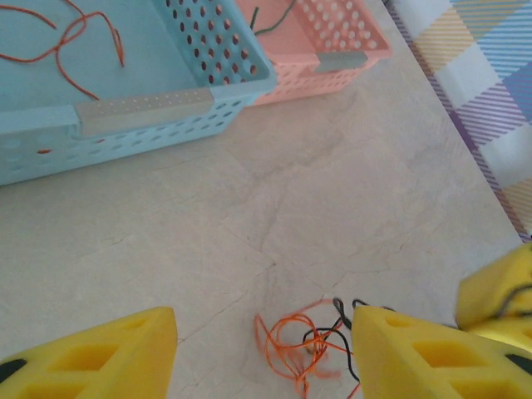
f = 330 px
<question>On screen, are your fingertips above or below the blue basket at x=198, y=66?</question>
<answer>below</answer>
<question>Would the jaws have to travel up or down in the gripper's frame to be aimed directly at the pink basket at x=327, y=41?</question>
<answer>up</answer>
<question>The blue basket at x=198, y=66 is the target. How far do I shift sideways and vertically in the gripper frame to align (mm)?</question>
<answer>left: 58mm; up: 52mm</answer>
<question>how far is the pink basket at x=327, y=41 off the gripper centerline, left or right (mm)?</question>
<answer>right: 87mm</answer>
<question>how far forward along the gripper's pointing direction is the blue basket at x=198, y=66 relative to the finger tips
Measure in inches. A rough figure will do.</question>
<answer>10in</answer>
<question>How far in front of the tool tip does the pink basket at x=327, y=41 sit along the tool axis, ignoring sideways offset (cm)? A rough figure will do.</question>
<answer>40cm</answer>
